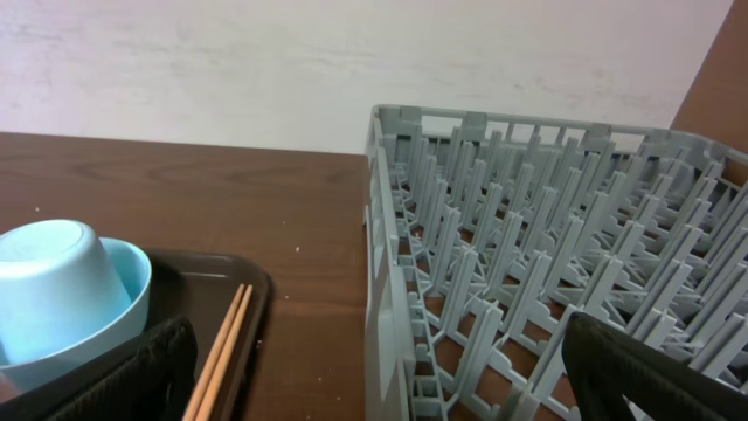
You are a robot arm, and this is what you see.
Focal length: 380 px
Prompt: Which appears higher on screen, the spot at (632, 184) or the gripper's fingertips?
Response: In the picture, the spot at (632, 184) appears higher than the gripper's fingertips.

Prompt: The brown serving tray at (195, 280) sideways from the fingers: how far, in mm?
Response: 158 mm to the left, more or less.

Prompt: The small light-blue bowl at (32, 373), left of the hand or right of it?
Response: Left, I think.

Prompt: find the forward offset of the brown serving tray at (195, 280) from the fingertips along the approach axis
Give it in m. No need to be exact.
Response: About 0.21 m, forward only.

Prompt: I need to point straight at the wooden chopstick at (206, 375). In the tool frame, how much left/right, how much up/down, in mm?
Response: To line the gripper up with the wooden chopstick at (206, 375) in its own frame, it should move 110 mm to the left and 135 mm down.

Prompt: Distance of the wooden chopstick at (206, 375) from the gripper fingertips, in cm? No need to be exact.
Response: About 21 cm from the wooden chopstick at (206, 375).

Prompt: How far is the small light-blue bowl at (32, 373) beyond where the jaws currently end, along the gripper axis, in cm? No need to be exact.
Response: 8 cm along the approach axis.

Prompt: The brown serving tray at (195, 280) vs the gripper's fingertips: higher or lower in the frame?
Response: In the frame, the brown serving tray at (195, 280) appears higher than the gripper's fingertips.

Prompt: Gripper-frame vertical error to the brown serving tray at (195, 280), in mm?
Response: The TCP, moving up or down in gripper coordinates to center on the brown serving tray at (195, 280), needs to go 128 mm down.

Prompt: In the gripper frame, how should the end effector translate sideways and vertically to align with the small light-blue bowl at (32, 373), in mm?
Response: Move 186 mm to the left and 97 mm down.

